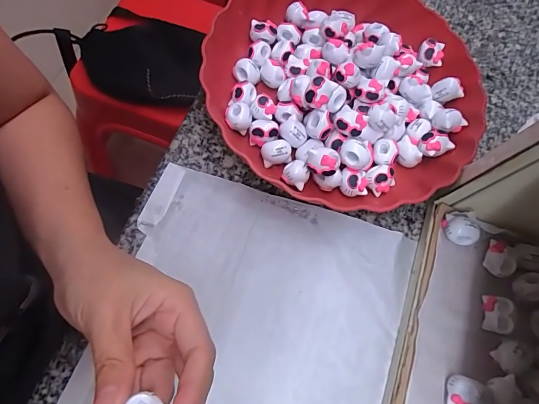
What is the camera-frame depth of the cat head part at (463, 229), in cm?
30.6
